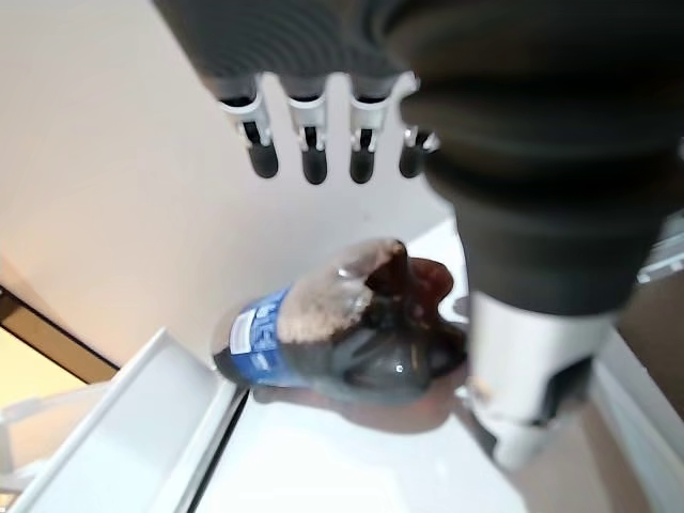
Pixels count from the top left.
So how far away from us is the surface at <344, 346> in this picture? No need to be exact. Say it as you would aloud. eleven centimetres
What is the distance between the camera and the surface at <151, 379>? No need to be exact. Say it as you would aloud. twenty-three centimetres
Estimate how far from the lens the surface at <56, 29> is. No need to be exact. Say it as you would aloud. twenty-five centimetres
